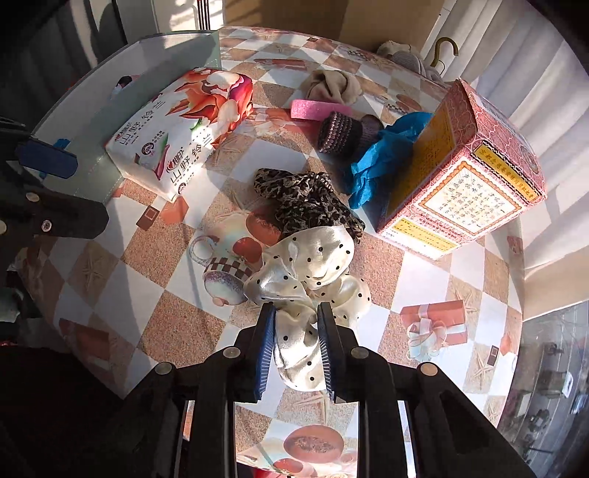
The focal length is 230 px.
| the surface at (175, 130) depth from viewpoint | 15.6 cm |
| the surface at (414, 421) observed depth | 4.8 cm |
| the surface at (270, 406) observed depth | 15.3 cm |
